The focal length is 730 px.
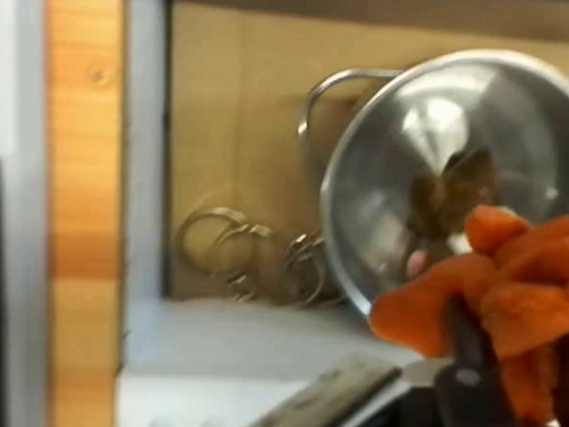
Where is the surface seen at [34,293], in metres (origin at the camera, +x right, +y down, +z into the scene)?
(-0.078, 0.026, 0.244)

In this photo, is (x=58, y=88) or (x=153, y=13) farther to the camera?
(x=153, y=13)

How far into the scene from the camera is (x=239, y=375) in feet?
0.86

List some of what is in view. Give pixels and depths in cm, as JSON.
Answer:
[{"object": "orange plush toy", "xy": [544, 299], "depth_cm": 14.3}]

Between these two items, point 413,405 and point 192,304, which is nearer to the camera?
point 413,405

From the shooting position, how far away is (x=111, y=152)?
246mm

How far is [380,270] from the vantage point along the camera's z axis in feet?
1.01

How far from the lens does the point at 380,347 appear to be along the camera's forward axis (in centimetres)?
29.0

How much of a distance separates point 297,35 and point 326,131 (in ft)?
0.14

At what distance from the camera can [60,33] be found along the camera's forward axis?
0.783ft

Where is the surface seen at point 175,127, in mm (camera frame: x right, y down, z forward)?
(-46, -37, 333)

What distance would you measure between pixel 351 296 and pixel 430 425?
0.549 ft

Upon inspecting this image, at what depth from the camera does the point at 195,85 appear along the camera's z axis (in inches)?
12.95

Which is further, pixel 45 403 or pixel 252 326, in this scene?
pixel 252 326

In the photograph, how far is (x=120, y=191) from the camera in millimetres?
251

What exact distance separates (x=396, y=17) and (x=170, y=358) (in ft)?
0.56

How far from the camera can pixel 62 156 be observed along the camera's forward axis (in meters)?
0.24

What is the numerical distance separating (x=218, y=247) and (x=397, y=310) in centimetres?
18.4
